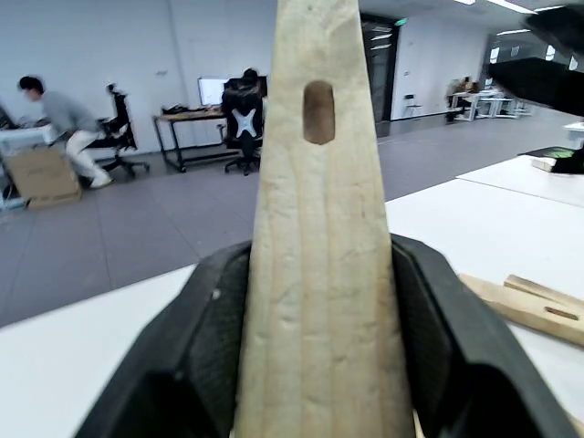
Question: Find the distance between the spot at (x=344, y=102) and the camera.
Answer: around 8.8 centimetres

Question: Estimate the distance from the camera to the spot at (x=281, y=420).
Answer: around 6.3 centimetres

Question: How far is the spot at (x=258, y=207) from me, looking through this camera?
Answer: around 8.1 centimetres

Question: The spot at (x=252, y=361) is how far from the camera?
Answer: around 6.7 centimetres

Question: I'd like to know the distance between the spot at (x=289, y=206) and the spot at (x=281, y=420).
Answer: around 5.3 centimetres

